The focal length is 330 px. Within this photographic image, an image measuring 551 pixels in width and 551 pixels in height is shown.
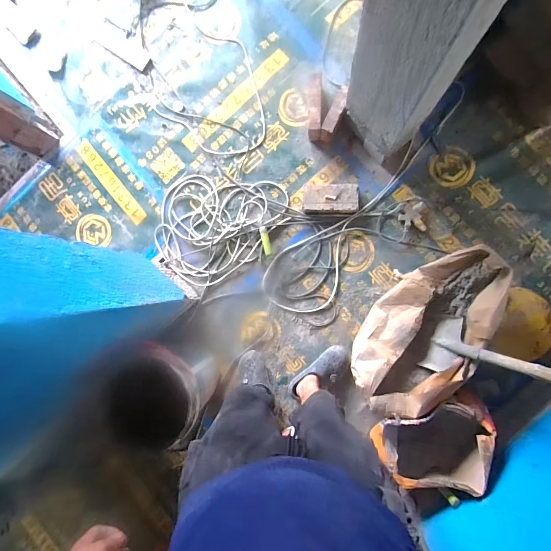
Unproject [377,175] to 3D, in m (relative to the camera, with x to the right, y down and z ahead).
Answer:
(0.394, -0.384, 1.276)

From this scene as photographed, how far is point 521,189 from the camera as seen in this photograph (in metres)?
1.239

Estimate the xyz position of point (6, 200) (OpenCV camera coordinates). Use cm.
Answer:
(-122.4, -34.0, 151.0)

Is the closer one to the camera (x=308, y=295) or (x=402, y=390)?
(x=402, y=390)

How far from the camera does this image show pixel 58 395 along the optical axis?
1284mm

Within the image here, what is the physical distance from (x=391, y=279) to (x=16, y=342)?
137.5 centimetres

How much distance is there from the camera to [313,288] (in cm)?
130.6

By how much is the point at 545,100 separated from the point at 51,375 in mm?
1953

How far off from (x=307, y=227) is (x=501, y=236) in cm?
71.2

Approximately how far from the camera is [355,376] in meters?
1.102

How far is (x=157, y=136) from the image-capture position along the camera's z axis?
55.85 inches

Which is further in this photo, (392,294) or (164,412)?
(164,412)

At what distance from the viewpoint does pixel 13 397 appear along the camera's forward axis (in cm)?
118.2

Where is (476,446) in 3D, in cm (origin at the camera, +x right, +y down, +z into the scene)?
(60.2, 51.1, 99.0)

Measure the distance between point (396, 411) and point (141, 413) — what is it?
103.4 centimetres

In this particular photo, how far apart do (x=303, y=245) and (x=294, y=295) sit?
7.95 inches

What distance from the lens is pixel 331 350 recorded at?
127.7 centimetres

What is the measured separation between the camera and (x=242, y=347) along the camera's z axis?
1374mm

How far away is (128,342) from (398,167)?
129.7cm

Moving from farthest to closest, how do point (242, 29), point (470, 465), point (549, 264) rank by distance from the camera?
1. point (242, 29)
2. point (549, 264)
3. point (470, 465)

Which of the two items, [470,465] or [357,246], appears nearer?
[470,465]

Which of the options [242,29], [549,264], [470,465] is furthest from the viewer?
[242,29]

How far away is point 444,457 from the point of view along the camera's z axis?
1068 millimetres
